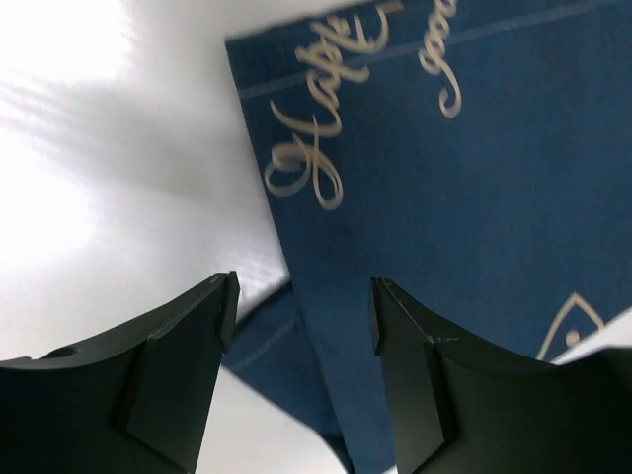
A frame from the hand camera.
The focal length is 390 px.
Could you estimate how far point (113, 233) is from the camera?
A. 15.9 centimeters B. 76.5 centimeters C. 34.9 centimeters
A.
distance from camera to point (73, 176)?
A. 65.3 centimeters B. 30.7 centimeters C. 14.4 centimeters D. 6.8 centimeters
C.
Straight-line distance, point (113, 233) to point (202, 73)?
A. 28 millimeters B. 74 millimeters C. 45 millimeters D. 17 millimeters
B.
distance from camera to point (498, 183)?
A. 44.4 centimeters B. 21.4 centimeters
B.
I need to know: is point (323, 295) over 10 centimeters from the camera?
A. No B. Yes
B.
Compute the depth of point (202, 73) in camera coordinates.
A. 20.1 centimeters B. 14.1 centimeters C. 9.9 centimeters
B.
